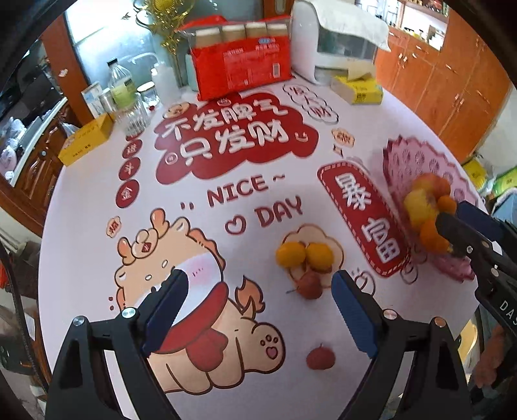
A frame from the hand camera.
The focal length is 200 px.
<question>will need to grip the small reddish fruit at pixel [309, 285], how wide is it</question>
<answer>3.0 centimeters</answer>
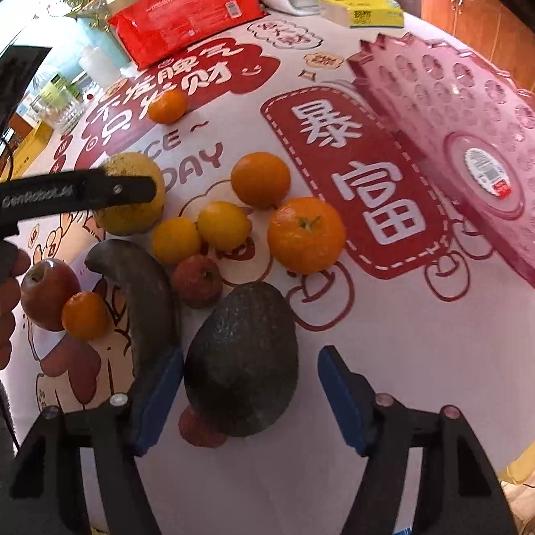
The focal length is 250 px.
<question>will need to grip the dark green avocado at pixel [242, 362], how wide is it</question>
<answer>5.4 centimeters</answer>
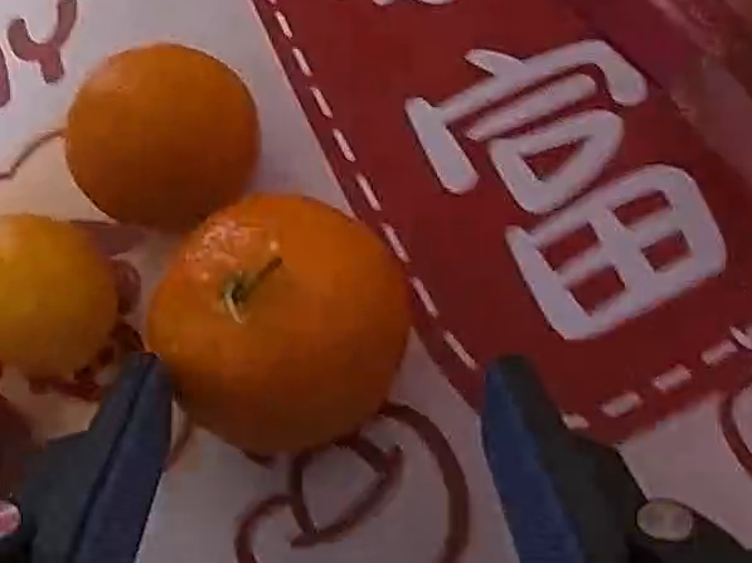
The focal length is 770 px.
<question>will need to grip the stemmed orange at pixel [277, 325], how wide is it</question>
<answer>4.3 centimeters</answer>
